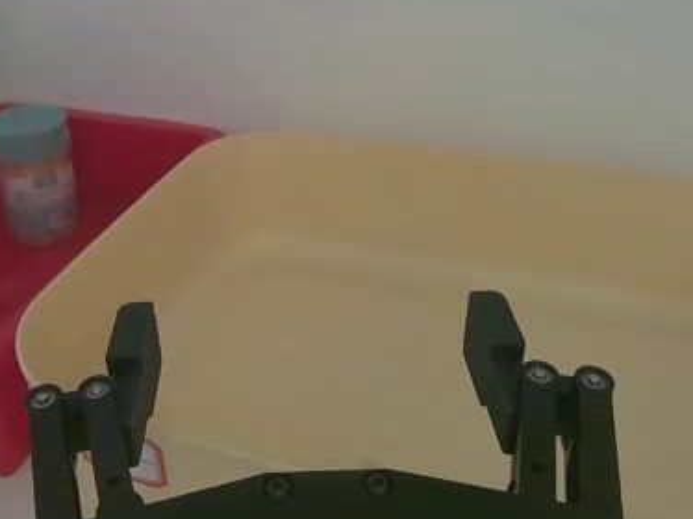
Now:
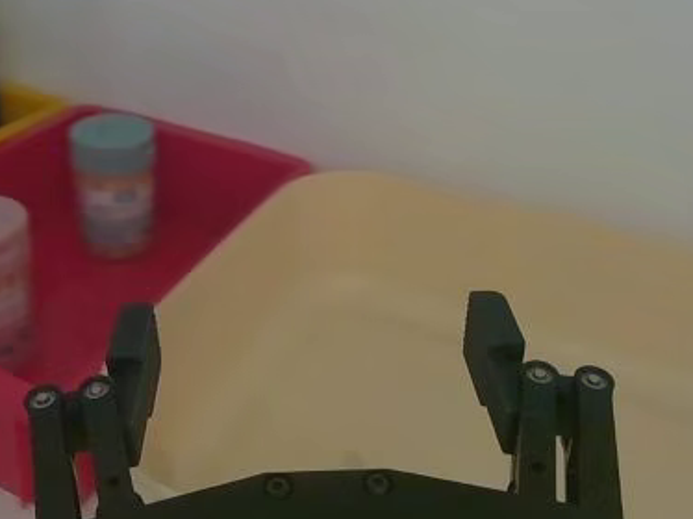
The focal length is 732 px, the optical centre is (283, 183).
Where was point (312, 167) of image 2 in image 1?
[220, 133]
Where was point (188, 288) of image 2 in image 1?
[102, 244]
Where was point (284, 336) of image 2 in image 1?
[209, 293]
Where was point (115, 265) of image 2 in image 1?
[42, 250]
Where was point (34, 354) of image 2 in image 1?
out of view
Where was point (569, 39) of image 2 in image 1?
out of view
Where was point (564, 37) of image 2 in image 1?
out of view
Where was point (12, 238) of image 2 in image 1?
out of view
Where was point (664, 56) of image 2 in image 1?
out of view
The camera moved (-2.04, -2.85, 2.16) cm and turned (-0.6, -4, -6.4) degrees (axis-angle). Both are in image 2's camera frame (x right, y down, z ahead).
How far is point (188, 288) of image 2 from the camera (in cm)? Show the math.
Same point in image 1: (102, 244)
Lens distortion: small
With the camera's turn undone = (102, 244) rotated by (0.6, 4, 6.4) degrees = (150, 218)
Disparity in y = 218 − 288 = -70 px
Pixels from centre = 218 − 183 = 35 px
Depth = (focal length × move down − pixels from centre × move ahead) ÷ disparity = (732 × (-2.85) − 35 × 2.16) ÷ (-70) = (-2086.2 − 75.6) ÷ (-70) = -2161.8 ÷ (-70) = 30.9 cm
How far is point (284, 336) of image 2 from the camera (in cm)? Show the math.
Same point in image 1: (209, 293)
Lens distortion: small
With the camera's turn undone = (209, 293) rotated by (0.6, 4, 6.4) degrees = (249, 279)
Disparity in y = 279 − 336 = -57 px
Pixels from centre = 279 − 183 = 96 px
Depth = (focal length × move down − pixels from centre × move ahead) ÷ disparity = (732 × (-2.85) − 96 × 2.16) ÷ (-57) = (-2086.2 − 207.36) ÷ (-57) = -2293.56 ÷ (-57) = 40.2 cm
